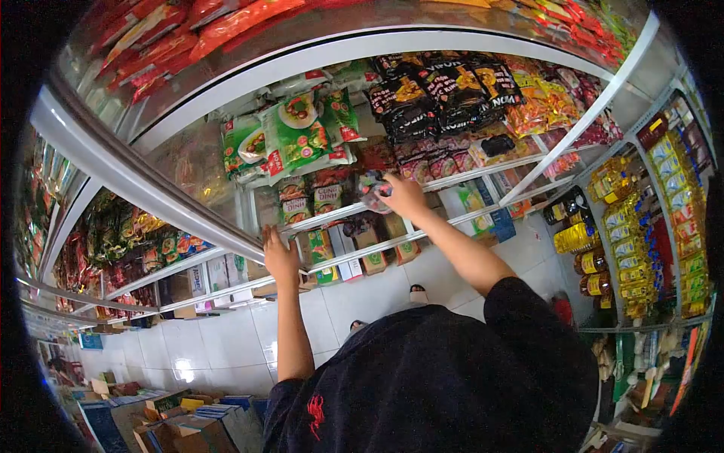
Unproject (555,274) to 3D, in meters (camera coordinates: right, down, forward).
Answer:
(1.351, 0.333, 1.256)

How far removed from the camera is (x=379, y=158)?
82.3cm

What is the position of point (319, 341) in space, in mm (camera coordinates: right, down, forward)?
(-295, 671, 1251)

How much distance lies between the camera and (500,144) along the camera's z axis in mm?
534

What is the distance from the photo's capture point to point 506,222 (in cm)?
112.1

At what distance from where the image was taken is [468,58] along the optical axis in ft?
1.456

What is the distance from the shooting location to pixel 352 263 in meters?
1.046

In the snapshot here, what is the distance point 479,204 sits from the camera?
1.138 metres

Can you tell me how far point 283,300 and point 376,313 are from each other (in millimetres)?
916

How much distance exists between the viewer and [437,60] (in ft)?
1.487

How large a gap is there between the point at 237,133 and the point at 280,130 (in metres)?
0.118

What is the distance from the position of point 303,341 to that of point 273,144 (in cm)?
37.7

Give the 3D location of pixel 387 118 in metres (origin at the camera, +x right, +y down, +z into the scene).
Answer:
(0.040, -0.237, 0.460)

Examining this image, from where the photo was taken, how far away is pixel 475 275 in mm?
351

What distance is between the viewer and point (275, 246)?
44.8 centimetres

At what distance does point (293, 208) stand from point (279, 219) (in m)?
0.078
